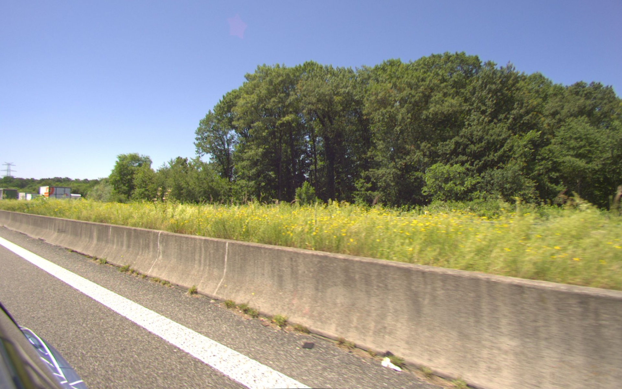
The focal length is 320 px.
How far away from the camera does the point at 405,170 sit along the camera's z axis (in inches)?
1848

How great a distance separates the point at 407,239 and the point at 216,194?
52685 millimetres

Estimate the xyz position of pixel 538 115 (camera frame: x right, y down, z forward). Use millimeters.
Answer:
(31112, -10179, 43302)

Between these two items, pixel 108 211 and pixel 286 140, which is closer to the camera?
pixel 108 211

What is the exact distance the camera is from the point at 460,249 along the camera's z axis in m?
3.36

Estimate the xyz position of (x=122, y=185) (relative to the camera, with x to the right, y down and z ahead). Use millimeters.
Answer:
(-40690, -1723, 71639)

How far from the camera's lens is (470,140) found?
3799cm

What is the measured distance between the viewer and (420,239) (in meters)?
3.87

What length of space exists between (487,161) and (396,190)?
11.1m

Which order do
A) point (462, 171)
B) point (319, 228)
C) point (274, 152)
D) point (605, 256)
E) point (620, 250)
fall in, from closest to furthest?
point (605, 256), point (620, 250), point (319, 228), point (462, 171), point (274, 152)

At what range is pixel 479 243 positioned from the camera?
325 cm

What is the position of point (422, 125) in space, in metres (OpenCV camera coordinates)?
(15.57, -8.84, 43.09)

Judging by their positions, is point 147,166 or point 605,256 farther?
point 147,166

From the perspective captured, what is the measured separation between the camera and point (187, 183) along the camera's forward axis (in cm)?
5339

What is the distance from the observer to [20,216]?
47.7 feet

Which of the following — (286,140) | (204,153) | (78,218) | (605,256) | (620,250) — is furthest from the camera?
(204,153)

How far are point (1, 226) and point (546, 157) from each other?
172 feet

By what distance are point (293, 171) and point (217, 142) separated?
29532 mm

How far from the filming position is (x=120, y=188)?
7361 centimetres

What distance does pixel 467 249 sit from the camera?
3319mm

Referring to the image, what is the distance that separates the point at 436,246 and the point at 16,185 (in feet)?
328

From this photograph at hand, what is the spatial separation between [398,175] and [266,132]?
21.8 metres
